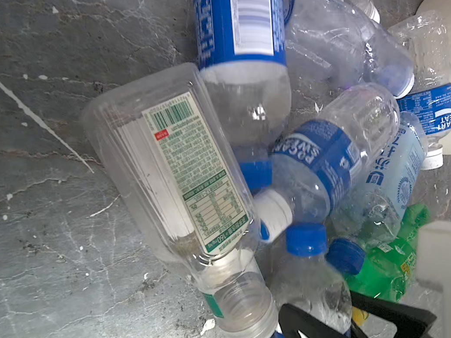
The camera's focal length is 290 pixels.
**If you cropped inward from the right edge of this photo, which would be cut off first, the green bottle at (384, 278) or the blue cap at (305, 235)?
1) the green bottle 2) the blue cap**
1)

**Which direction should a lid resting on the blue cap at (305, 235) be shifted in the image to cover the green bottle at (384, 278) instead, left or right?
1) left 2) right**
2)

